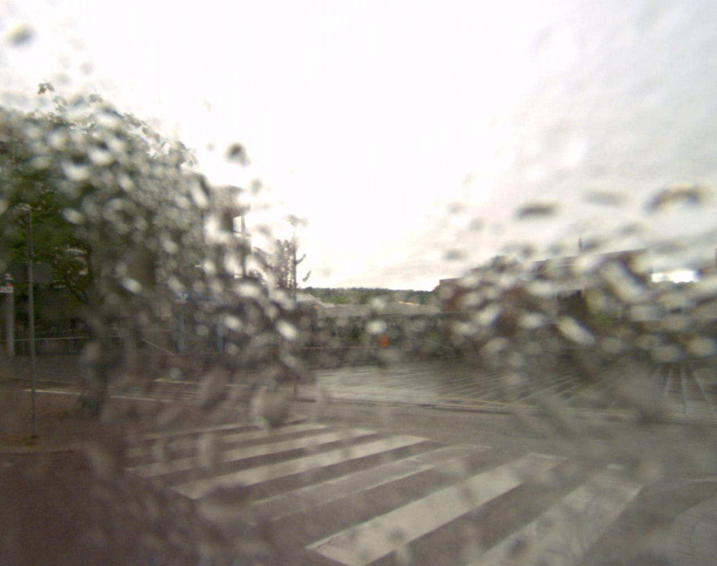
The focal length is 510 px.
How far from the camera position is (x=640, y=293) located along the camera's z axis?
76121 millimetres

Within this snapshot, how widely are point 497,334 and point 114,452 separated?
61.4 metres

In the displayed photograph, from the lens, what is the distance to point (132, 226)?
27.1 ft

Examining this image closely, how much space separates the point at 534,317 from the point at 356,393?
58.4 meters

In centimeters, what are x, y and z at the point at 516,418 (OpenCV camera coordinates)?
(413, 381, 1545)

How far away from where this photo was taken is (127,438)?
7.83 m

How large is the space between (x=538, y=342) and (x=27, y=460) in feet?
228

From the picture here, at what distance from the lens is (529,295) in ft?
247

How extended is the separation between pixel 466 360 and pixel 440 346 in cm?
281

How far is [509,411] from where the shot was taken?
16451 millimetres

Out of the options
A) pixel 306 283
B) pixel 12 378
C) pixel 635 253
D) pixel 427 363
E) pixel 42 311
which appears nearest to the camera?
pixel 12 378

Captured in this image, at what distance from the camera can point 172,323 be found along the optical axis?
2932cm

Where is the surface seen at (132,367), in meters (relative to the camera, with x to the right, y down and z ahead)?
(-9.72, 3.54, 20.23)

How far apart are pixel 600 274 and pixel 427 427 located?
7132cm

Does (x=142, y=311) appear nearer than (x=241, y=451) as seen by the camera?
No

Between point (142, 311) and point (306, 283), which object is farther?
point (142, 311)

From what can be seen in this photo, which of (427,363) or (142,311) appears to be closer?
(142,311)

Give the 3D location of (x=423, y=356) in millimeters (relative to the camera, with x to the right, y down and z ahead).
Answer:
(5139, 6646, 47817)

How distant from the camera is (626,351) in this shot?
66.4 m

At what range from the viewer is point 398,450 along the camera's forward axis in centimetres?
905

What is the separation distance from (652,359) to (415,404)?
58159 mm

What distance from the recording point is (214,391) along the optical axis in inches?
696

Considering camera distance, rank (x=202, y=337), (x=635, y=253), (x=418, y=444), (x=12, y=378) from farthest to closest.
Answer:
(x=635, y=253) > (x=202, y=337) > (x=12, y=378) > (x=418, y=444)
